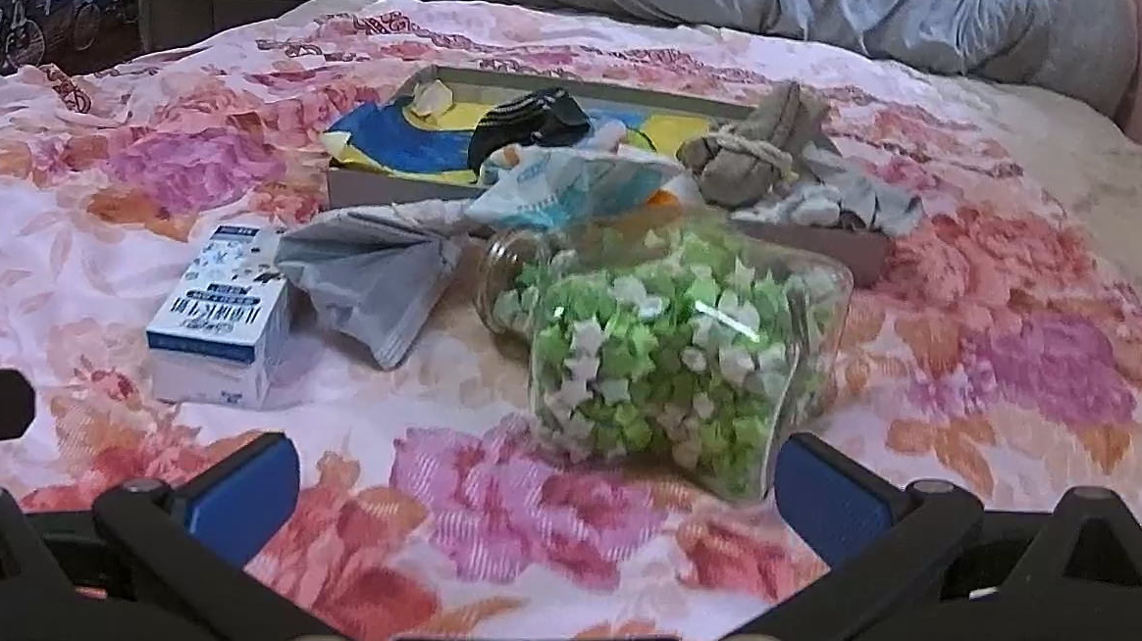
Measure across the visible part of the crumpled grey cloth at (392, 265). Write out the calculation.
True size ≈ 7.5 cm
Edges: (312, 218), (442, 294)
Size in pixels = √((442 - 312)² + (294 - 218)²) = 151 px
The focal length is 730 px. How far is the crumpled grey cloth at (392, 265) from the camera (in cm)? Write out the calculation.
Distance = focal length × true size / size in pixels = 730 × 7.5 / 151 = 36.3 cm
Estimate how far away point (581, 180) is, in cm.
34.5
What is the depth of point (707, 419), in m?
0.266
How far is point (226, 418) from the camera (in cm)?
29.2
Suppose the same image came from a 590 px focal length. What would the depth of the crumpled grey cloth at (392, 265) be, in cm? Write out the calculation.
Distance = focal length × true size / size in pixels = 590 × 7.5 / 151 = 29.3 cm
